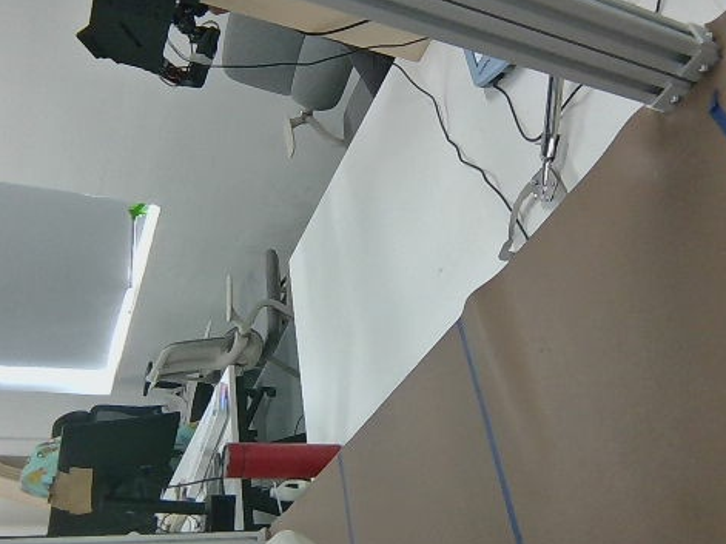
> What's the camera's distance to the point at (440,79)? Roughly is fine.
120 cm
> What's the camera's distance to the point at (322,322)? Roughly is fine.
157 cm
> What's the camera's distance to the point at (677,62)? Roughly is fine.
54 cm
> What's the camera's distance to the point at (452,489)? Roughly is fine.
83 cm
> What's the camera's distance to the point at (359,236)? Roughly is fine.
144 cm
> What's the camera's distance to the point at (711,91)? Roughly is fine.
55 cm
